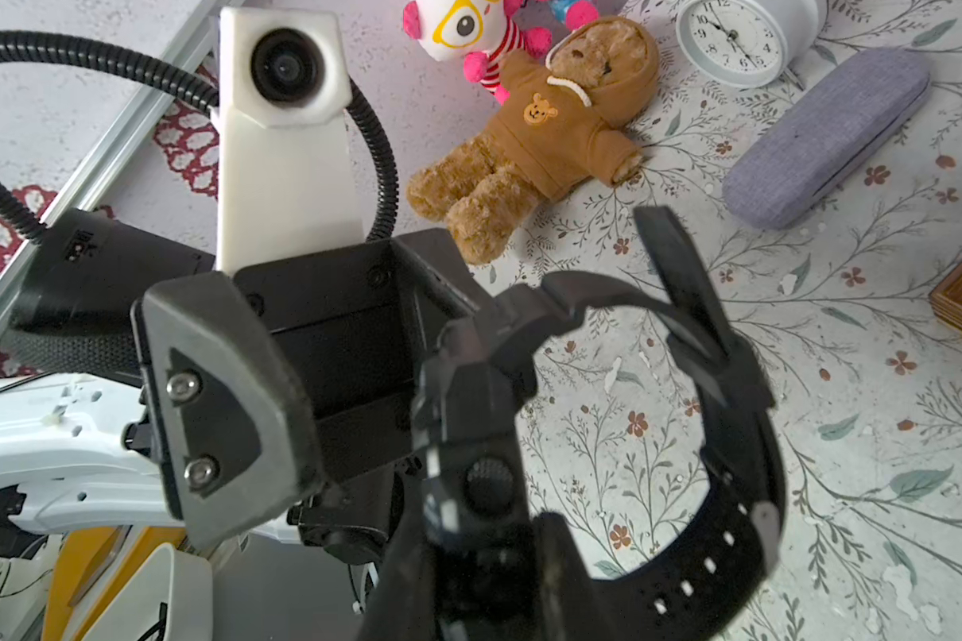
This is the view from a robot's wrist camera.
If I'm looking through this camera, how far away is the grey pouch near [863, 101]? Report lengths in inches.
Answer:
15in
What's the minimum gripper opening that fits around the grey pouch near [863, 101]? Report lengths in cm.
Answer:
6cm
